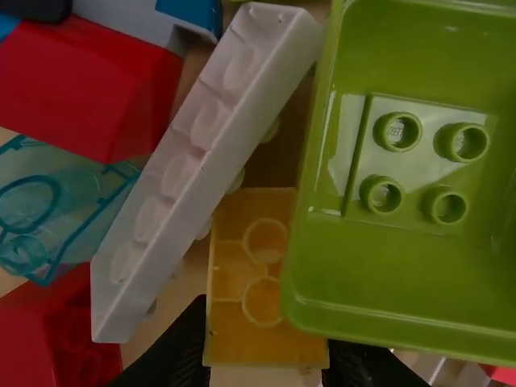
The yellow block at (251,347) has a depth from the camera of 8.0 cm.
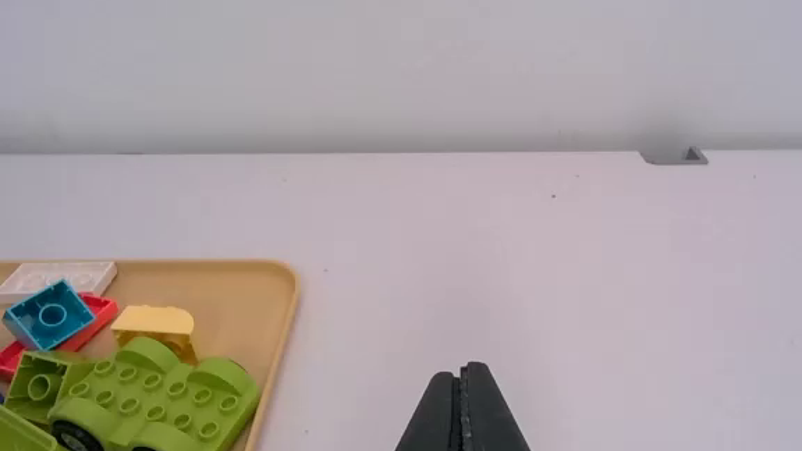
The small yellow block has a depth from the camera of 30.9 cm.
